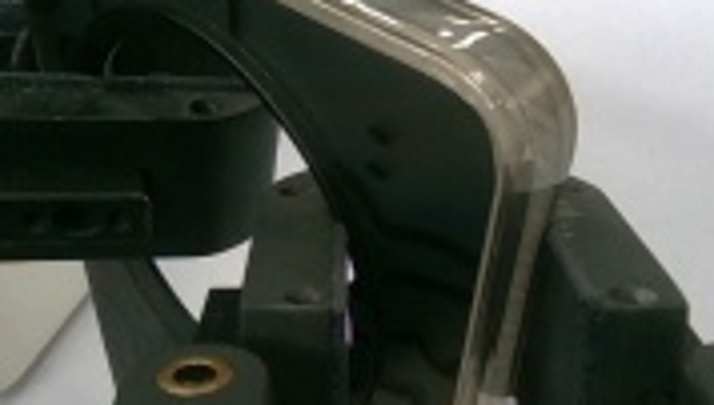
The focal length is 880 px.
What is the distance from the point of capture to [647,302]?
0.243 ft

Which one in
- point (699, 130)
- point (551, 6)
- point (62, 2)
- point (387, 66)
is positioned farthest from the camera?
point (551, 6)

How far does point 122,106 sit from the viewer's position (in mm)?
95

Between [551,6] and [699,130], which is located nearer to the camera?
[699,130]

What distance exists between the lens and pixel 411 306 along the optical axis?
0.303ft

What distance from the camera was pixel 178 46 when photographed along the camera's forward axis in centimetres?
10.5

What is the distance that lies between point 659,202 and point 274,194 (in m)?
0.187

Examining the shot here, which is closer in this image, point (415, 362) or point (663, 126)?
point (415, 362)

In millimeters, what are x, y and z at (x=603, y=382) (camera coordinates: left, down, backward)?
(-22, 16, -75)

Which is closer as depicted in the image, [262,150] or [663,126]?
[262,150]

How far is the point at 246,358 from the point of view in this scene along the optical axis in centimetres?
7.2

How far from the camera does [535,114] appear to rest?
80 millimetres

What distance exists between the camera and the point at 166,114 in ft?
0.308

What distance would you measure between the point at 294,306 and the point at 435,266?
0.059ft

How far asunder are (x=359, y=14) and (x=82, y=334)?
0.254m

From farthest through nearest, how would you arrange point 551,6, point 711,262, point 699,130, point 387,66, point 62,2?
point 551,6, point 699,130, point 711,262, point 62,2, point 387,66

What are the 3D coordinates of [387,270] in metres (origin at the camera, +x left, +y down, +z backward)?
(-0.003, 0.007, -0.093)

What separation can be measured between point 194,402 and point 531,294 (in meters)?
0.038

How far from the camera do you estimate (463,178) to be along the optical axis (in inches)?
3.24

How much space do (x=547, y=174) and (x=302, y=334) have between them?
0.091ft

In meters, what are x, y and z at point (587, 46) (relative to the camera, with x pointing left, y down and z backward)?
(-0.081, -0.054, -0.307)

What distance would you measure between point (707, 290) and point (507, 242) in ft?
0.583

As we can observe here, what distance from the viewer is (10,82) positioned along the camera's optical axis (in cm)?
9.9
